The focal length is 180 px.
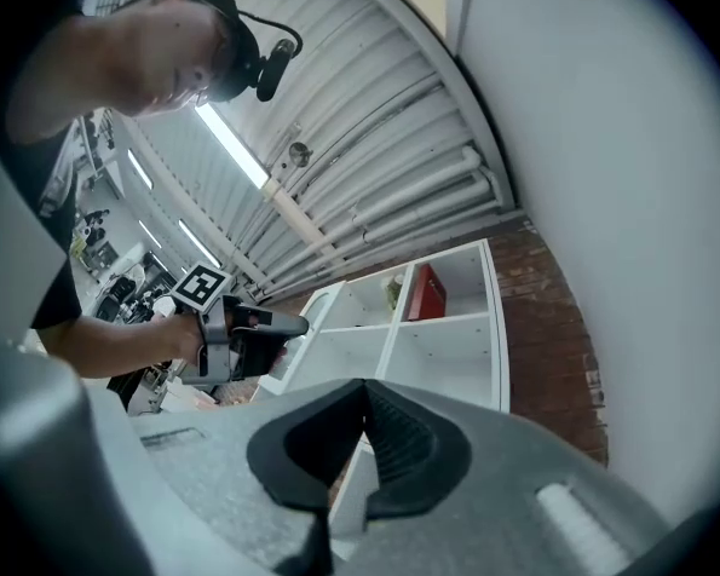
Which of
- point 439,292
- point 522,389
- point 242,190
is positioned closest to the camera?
point 522,389

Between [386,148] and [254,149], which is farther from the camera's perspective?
[254,149]

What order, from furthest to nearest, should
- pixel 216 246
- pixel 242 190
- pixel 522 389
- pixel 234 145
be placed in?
1. pixel 216 246
2. pixel 242 190
3. pixel 234 145
4. pixel 522 389

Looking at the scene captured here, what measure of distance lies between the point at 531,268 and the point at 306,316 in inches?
47.84

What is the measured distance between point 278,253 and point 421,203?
2.44 meters

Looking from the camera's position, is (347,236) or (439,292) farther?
(347,236)

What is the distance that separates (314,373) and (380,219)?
1.26 metres

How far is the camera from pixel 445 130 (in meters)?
1.01

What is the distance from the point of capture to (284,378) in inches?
27.28

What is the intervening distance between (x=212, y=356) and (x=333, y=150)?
1820mm

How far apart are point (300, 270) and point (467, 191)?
212.2cm

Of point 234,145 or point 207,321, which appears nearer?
point 207,321

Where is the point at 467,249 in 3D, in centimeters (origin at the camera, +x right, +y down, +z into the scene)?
(38.6, -13.6, 58.7)

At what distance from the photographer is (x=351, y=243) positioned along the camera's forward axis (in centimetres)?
165.2

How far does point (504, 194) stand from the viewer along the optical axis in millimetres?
987

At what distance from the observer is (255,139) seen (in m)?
1.51

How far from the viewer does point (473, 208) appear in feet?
3.30

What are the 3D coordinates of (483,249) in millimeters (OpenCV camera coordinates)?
(409, -126, 527)

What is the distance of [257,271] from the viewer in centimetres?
361.5

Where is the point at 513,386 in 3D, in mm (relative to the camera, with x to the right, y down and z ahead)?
(493, 323, 440)

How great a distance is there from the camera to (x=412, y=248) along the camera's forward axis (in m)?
1.49

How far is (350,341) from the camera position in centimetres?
75.8

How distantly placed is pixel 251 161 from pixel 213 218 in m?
2.47
